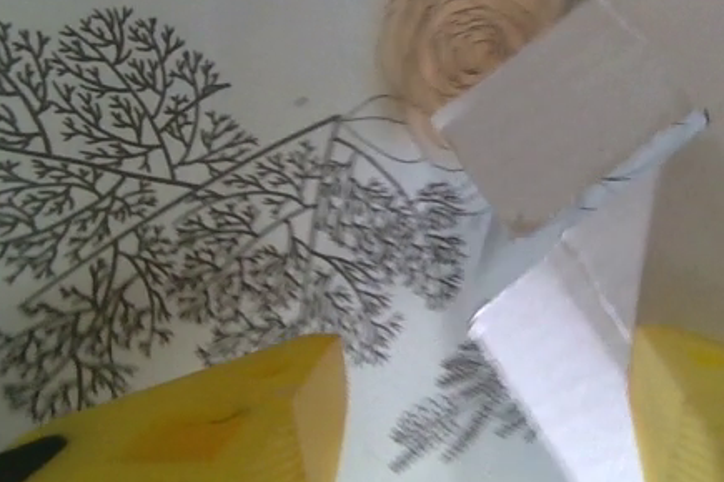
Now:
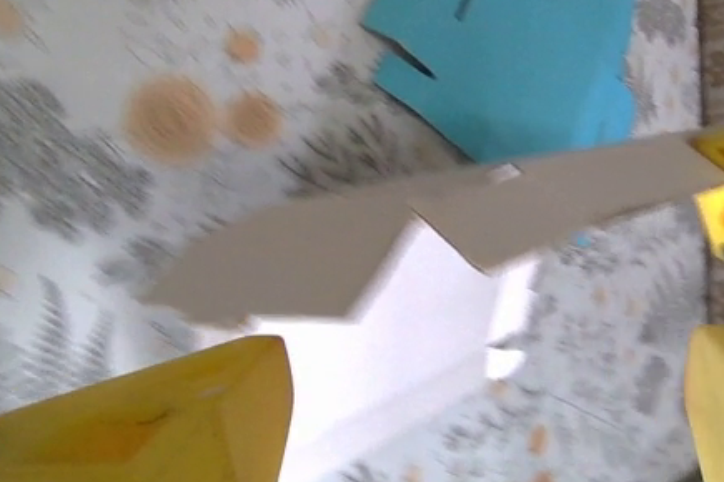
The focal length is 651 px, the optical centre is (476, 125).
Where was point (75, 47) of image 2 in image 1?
out of view
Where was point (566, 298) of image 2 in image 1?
out of view
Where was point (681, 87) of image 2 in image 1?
out of view
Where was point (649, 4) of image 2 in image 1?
out of view
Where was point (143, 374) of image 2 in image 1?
on the gripper
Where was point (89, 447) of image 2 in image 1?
on the gripper
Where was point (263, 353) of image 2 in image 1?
on the gripper
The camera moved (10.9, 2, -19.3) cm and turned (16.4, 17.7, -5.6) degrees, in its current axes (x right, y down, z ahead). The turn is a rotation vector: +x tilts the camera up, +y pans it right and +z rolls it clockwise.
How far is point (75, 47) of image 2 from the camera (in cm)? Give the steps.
In image 1: out of view, so can't triangulate
Depth ≈ 27.6 cm
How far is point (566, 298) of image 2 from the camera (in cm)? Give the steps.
In image 1: out of view, so can't triangulate
Depth ≈ 53.3 cm
